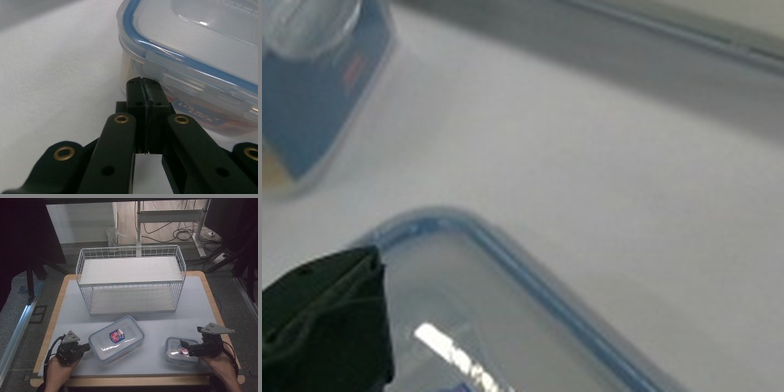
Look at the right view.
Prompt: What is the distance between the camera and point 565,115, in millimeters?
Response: Around 247 millimeters.

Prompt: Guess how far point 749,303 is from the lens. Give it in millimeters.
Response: Around 172 millimeters.

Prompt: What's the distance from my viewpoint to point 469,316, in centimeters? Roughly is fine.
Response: Around 19 centimeters.

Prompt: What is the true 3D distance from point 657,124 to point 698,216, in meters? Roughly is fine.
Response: Around 0.05 meters.

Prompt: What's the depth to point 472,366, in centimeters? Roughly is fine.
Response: Around 18 centimeters.

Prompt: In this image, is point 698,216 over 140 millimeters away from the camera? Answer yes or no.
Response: Yes.

